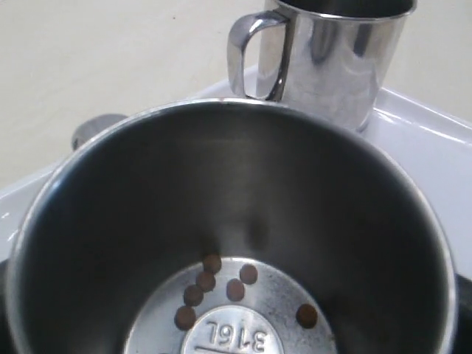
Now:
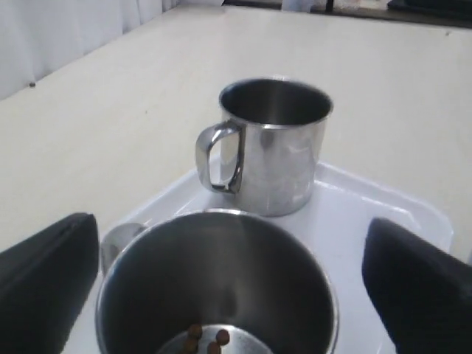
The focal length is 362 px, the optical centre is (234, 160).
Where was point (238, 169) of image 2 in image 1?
[279, 81]
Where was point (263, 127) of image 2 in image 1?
[320, 15]
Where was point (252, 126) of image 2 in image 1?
[305, 15]
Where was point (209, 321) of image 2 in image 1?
[231, 252]
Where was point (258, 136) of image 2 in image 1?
[311, 30]
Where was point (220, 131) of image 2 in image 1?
[262, 21]
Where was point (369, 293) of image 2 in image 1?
on the gripper
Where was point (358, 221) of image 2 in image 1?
[425, 158]
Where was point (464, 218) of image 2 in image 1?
out of view
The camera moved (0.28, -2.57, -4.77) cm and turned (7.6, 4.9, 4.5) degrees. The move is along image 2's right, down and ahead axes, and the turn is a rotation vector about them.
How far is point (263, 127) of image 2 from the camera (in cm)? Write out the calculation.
Match in image 1: (320, 15)
Lens distortion: small
Corrected for the turn = (320, 15) rotated by (-7.6, -4.9, -4.5) degrees = (276, 65)
Parallax in y = 65 − 127 = -62 px
Pixels from centre = 65 − 160 = -95 px
Depth = (focal length × move down − pixels from centre × move ahead) / parallax = (362 × (-2.57) − (-95) × (-4.77)) / (-62) = (-930.34 − 453.15) / (-62) = -1383.49 / (-62) = 22.3 cm
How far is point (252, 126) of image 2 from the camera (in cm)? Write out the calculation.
Match in image 1: (305, 15)
Lens distortion: small
Corrected for the turn = (305, 15) rotated by (-7.6, -4.9, -4.5) degrees = (262, 66)
Parallax in y = 66 − 126 = -60 px
Pixels from centre = 66 − 160 = -94 px
Depth = (focal length × move down − pixels from centre × move ahead) / parallax = (362 × (-2.57) − (-94) × (-4.77)) / (-60) = (-930.34 − 448.38) / (-60) = -1378.72 / (-60) = 23.0 cm
